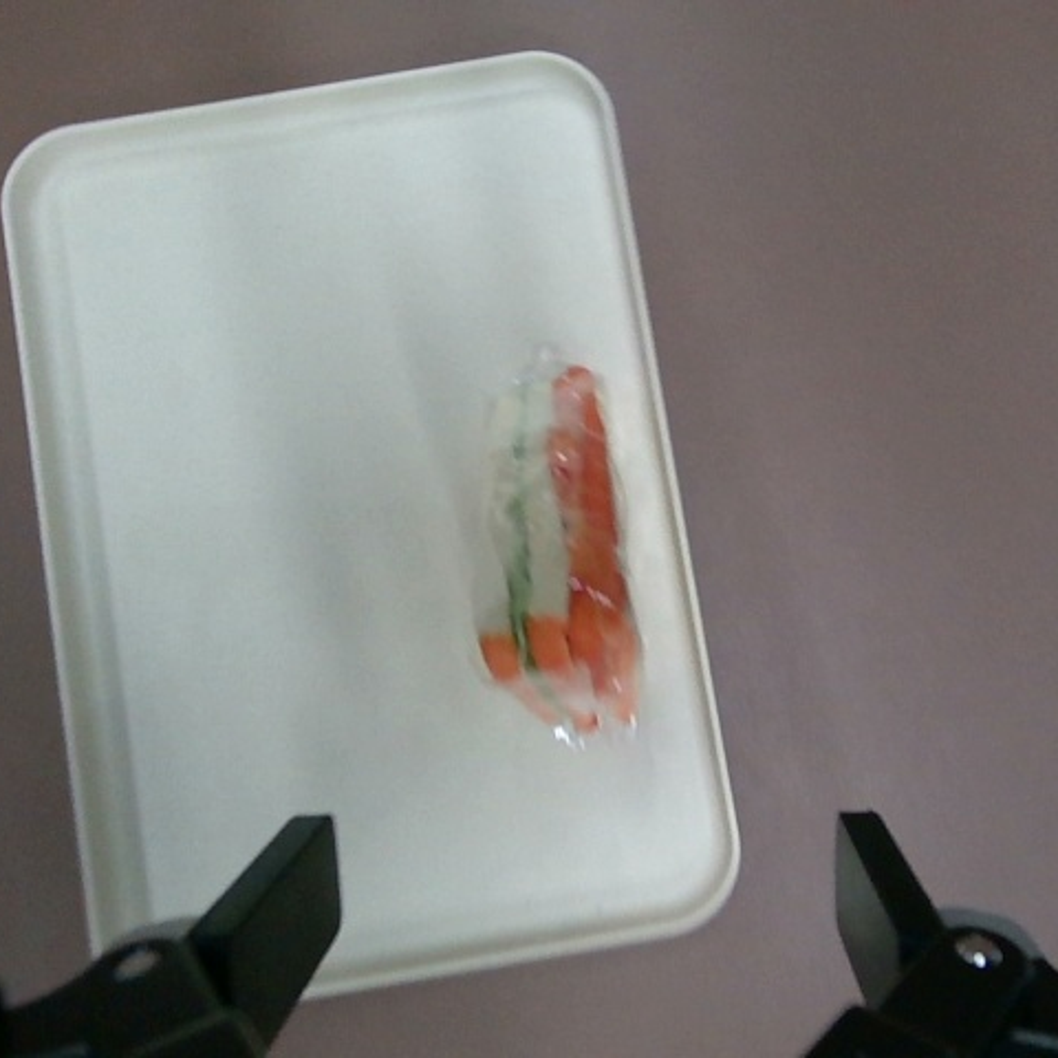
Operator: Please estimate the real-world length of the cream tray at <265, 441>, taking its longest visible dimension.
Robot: 15.3 inches
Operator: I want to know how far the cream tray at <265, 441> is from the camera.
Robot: 14.4 inches
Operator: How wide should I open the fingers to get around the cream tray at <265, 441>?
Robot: 10.5 inches
